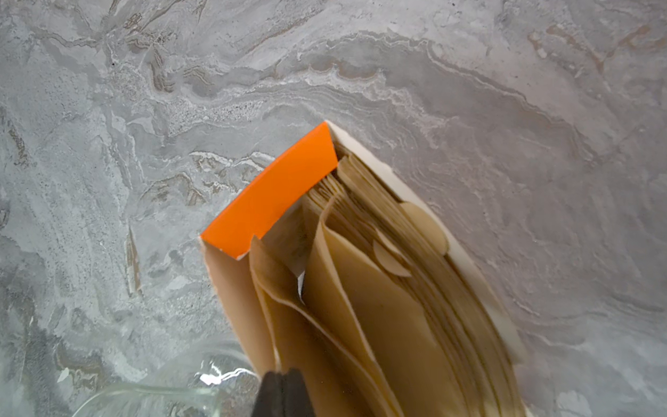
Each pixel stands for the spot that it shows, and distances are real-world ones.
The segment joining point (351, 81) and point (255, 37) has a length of 96 mm.
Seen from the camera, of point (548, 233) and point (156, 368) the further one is point (156, 368).
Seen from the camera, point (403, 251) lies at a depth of 114 mm.
